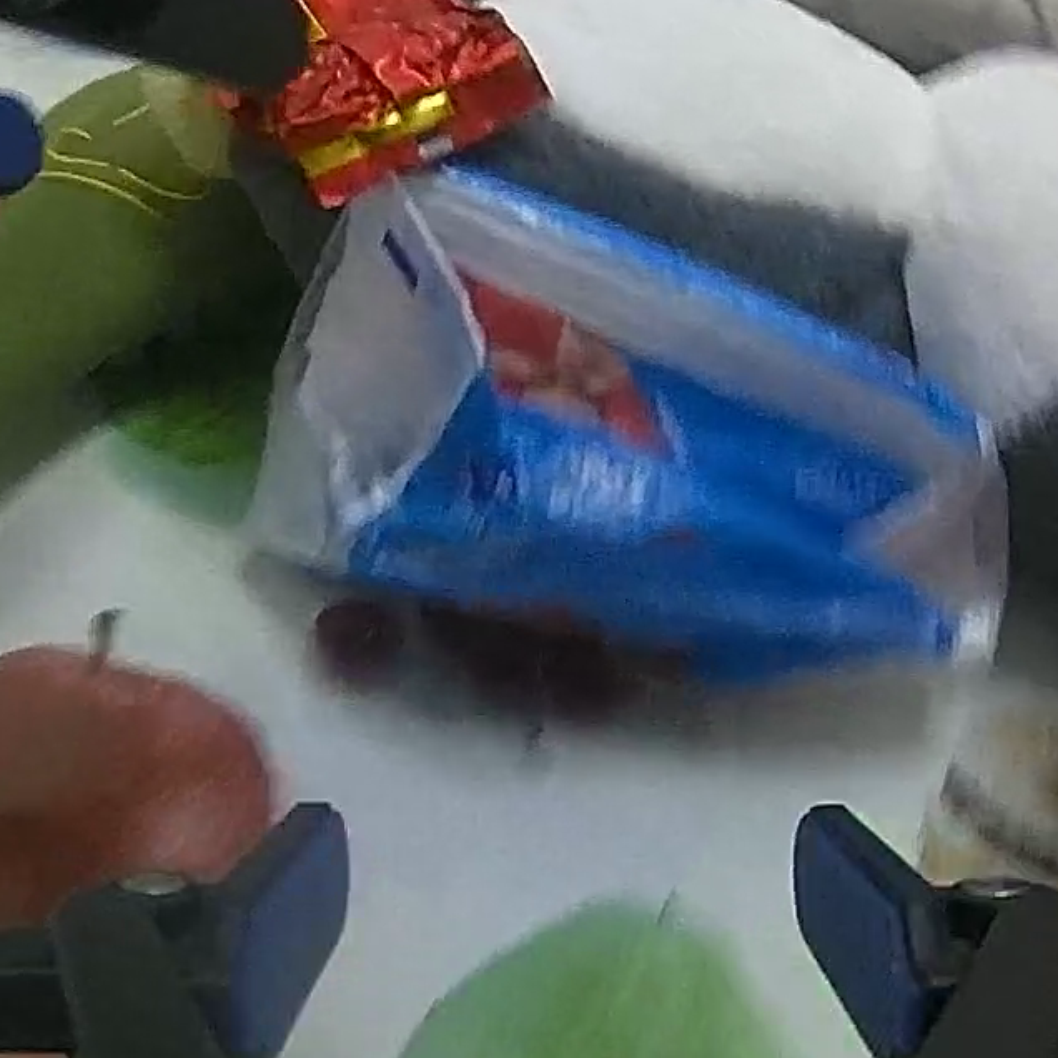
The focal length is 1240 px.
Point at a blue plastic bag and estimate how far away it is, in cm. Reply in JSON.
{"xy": [528, 405], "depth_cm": 23.5}
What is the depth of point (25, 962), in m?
0.083
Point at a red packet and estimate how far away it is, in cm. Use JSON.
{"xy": [406, 74], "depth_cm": 23.5}
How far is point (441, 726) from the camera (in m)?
0.273
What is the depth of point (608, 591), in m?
0.247
